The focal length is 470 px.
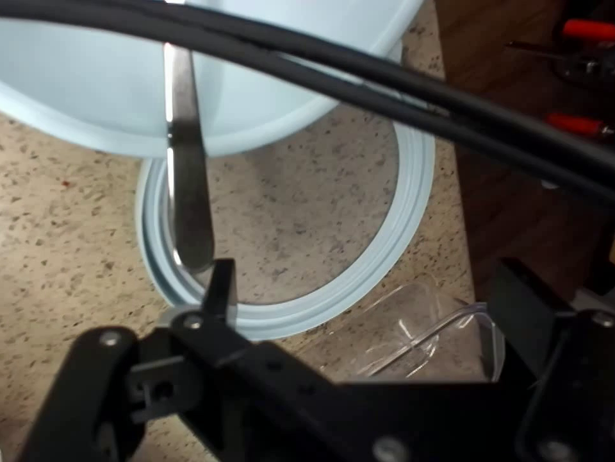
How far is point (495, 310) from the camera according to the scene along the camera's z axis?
16.1cm

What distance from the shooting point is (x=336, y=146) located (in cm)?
27.8

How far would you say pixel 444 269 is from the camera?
1.268ft

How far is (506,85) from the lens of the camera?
4.966 feet

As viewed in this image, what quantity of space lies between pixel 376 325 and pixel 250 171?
180mm

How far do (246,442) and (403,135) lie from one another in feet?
0.760

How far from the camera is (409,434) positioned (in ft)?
0.246

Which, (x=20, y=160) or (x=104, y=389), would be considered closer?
(x=104, y=389)

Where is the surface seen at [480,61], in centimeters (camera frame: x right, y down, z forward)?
(50.4, -49.8, 141.7)

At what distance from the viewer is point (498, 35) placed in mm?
1405

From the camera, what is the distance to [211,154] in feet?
0.534

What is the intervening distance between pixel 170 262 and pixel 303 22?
141 mm

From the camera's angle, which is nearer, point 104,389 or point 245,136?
point 104,389

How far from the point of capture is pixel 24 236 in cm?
21.5

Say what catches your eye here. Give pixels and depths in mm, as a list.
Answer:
- metal spoon (189, 173): 152 mm

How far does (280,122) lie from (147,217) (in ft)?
0.329

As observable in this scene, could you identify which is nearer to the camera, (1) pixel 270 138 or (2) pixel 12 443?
(1) pixel 270 138

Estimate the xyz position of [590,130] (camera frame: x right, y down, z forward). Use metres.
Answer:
(0.400, -0.142, 0.695)
